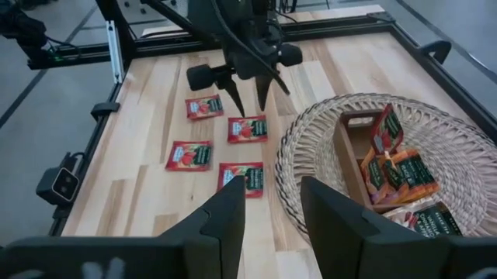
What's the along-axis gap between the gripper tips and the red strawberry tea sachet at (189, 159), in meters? 0.314 m
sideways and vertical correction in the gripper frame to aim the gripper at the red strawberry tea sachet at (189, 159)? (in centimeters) left by 11.8 cm and down by 13.3 cm
